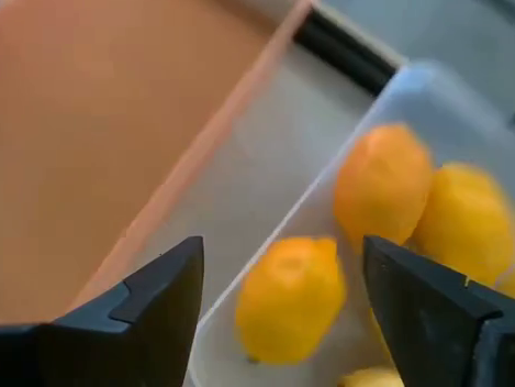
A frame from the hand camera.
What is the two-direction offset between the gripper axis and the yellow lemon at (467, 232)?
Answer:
Right 10.2 cm, down 3.2 cm.
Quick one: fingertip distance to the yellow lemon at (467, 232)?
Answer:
About 12.9 cm.
